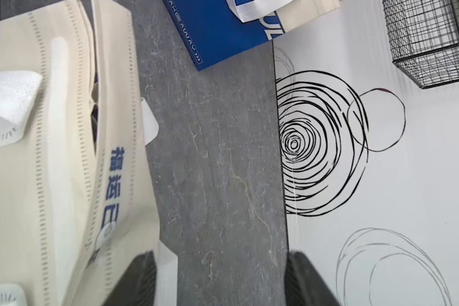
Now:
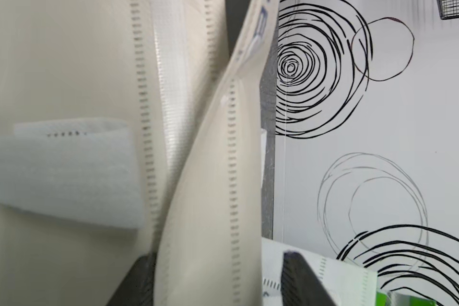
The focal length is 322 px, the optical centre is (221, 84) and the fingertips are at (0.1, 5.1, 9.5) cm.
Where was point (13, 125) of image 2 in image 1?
out of view
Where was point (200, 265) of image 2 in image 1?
out of view
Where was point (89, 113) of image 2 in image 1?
[11, 280]
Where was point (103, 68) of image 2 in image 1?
[26, 247]
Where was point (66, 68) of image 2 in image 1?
[5, 247]
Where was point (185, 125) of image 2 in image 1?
[69, 286]
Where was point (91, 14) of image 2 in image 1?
[20, 210]
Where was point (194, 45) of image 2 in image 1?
[79, 223]
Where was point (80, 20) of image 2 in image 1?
[14, 215]
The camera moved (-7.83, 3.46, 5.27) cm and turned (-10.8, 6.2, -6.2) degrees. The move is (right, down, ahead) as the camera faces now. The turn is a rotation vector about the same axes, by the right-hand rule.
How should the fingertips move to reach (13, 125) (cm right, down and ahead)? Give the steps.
In image 1: out of view, so can't triangulate
Depth ~ 9.8 cm
Right of the camera = (x - centre x) * depth / focal length = (13 - 221) * 9.8 / 322 = -6.3 cm
Down from the camera = (y - centre y) * depth / focal length = (125 - 84) * 9.8 / 322 = 1.2 cm
From the fingertips = (right, down, depth) - fingertips = (-6.3, 1.2, 9.8) - (0.1, 5.1, 9.5) = (-6.4, -3.9, 0.3) cm
Between the fingers? no
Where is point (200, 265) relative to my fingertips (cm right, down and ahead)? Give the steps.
In image 1: out of view, so can't triangulate
Depth ~ 8.9 cm
Right of the camera ~ -0.6 cm
Down from the camera ~ 4.7 cm
From the fingertips = (right, down, depth) - fingertips = (-0.6, 4.7, 8.9) - (0.1, 5.1, 9.5) = (-0.7, -0.4, -0.6) cm
Between the fingers? yes
